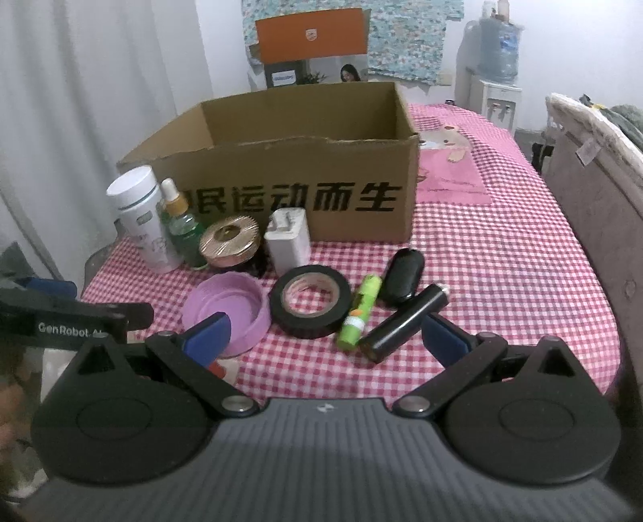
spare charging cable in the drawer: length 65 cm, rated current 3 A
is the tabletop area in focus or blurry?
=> mostly in focus
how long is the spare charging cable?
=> The spare charging cable is 65 cm long.
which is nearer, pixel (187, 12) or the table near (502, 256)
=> The table near (502, 256).
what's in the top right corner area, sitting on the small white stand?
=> It's a big blue water jug.
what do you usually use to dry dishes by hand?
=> a dish towel
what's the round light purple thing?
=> a roll of tape
